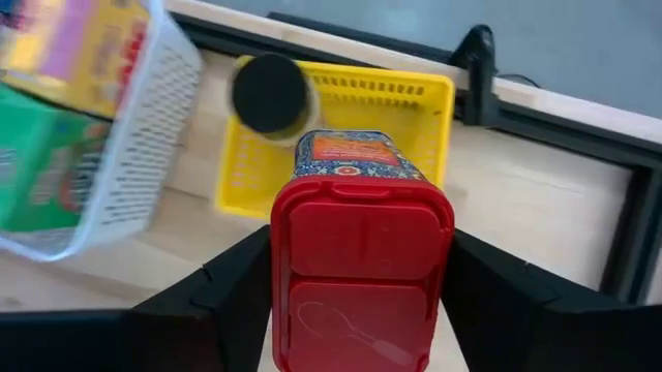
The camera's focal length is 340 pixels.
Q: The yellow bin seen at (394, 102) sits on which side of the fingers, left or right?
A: right
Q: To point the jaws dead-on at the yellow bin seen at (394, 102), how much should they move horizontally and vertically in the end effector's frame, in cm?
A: right: 4.2, up: 2.2
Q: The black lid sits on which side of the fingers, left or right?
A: left
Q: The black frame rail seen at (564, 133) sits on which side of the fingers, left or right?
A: right
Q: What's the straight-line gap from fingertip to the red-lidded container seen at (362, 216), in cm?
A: 3.1
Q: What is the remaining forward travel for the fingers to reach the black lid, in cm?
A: 8.8
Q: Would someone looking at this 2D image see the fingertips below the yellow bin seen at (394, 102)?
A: yes
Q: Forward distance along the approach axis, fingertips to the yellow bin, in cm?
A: 17.9
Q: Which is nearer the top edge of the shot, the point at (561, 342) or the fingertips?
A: the fingertips
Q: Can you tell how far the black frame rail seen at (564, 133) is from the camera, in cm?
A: 25.3
